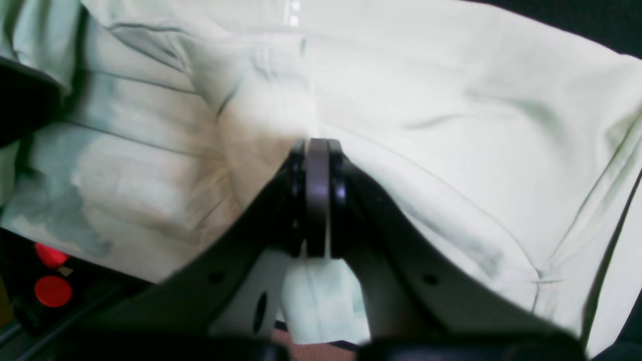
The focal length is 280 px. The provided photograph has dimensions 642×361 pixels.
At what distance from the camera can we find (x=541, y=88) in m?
0.131

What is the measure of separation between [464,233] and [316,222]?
8.4 centimetres

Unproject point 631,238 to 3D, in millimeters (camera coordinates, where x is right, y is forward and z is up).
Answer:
(177, 154, -33)

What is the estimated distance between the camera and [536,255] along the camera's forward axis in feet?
0.453

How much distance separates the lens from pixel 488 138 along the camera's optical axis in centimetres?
13.4

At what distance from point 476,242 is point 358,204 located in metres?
0.085

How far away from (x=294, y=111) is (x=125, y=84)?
10.5 centimetres

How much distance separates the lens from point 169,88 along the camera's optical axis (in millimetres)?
157

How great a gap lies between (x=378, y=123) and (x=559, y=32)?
0.320 ft

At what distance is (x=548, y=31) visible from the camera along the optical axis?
0.131 m

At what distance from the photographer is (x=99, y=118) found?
0.165 metres

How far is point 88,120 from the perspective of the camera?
16.6cm

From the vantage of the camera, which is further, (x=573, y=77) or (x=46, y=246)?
(x=46, y=246)

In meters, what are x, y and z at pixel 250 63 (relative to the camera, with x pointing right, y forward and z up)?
(-0.033, 0.126, 0.054)

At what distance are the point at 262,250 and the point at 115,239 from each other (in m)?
0.170

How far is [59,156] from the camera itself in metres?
0.173

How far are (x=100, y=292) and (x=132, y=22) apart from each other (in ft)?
0.570

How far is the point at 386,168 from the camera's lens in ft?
0.432

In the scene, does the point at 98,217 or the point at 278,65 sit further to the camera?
the point at 98,217

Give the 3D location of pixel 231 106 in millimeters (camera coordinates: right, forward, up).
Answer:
(-44, 134, 37)
